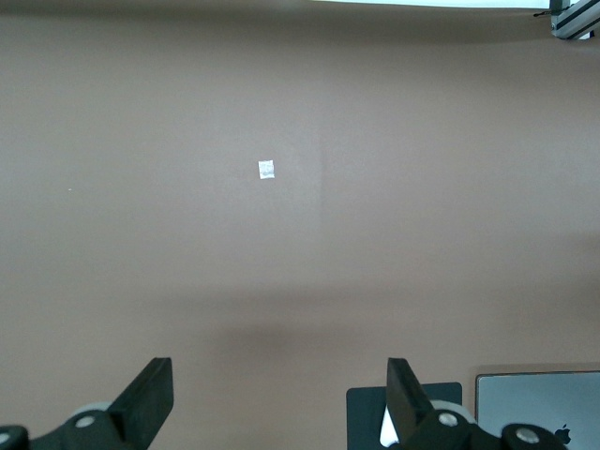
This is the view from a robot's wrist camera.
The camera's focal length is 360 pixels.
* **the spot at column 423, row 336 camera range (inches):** 25.0
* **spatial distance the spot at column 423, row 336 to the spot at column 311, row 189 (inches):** 12.7
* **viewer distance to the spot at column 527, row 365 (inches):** 25.5
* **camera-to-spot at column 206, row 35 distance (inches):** 23.4
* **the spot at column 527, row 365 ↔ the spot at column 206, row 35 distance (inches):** 31.4
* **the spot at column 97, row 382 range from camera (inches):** 24.0
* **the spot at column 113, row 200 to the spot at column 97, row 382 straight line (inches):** 12.2
